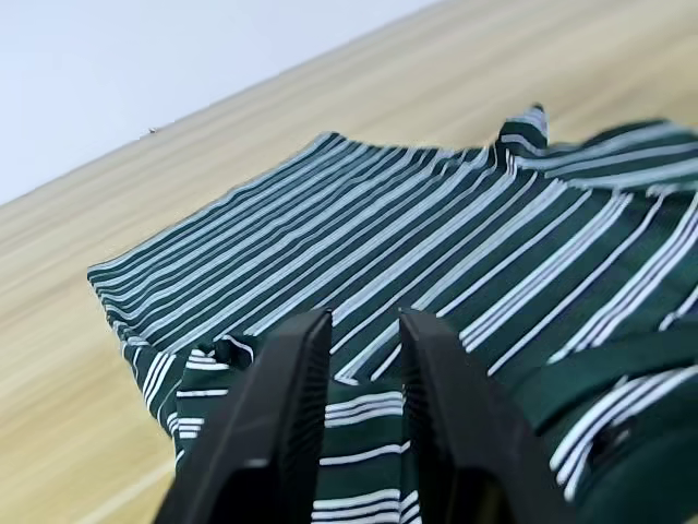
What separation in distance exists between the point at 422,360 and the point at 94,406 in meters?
0.226

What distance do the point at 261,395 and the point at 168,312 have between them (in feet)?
0.722

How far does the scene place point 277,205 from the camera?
1.023 feet

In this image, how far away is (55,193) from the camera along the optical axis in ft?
1.775

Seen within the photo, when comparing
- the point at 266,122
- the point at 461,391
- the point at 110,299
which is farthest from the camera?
the point at 266,122

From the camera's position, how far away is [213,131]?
538 mm

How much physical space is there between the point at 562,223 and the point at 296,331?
7.49 inches

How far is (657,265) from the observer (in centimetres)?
16.5

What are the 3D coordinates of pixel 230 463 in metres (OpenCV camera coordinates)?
(-0.019, 0.027, 0.050)

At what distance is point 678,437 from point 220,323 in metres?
0.231

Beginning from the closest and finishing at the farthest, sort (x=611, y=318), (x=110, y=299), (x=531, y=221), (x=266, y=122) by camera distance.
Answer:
(x=611, y=318), (x=531, y=221), (x=110, y=299), (x=266, y=122)

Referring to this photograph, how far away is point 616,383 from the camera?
0.124 m

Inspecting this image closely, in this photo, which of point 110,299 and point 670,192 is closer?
point 670,192

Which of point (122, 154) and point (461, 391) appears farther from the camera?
point (122, 154)

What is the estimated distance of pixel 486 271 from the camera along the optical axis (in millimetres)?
192

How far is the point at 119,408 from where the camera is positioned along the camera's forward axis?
0.195 metres

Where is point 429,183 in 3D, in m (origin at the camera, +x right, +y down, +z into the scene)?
(0.061, -0.080, 0.267)

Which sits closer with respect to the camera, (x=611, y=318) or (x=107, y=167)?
(x=611, y=318)

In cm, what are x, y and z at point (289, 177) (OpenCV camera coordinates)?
(-6.8, -11.1, 34.7)

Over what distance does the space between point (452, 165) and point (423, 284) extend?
0.427 ft

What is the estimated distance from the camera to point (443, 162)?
0.282 meters

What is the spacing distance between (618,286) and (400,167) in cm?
19.3

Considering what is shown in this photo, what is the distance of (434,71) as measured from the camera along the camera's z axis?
453mm
